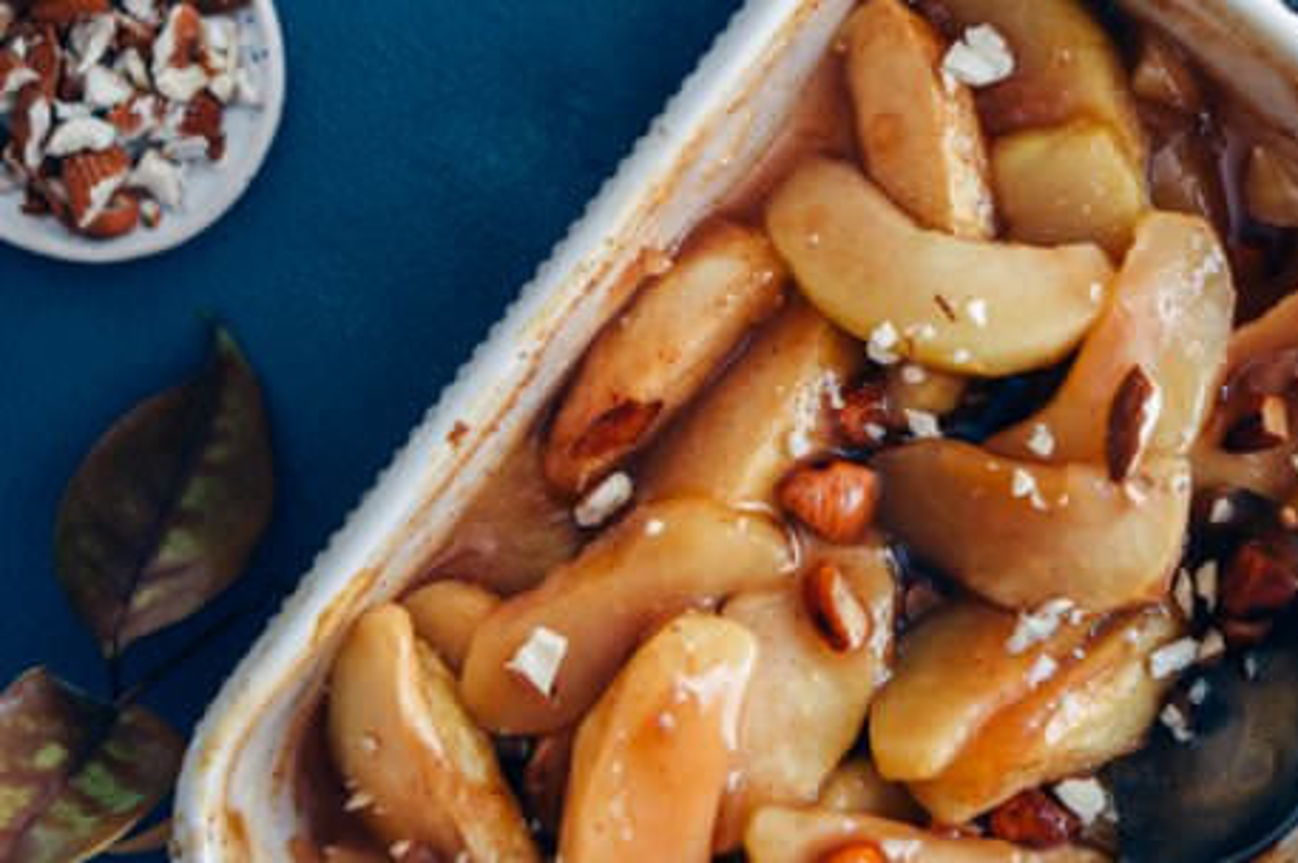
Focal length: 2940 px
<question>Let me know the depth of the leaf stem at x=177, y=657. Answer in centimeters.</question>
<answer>53.4 cm</answer>
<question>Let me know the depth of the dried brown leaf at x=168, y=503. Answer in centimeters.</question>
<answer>52.1 cm</answer>
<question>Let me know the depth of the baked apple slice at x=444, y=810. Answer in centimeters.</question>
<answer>47.9 cm</answer>
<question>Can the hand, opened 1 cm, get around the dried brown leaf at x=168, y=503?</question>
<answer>no</answer>
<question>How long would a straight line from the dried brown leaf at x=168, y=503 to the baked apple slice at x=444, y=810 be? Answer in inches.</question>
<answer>3.3 in</answer>
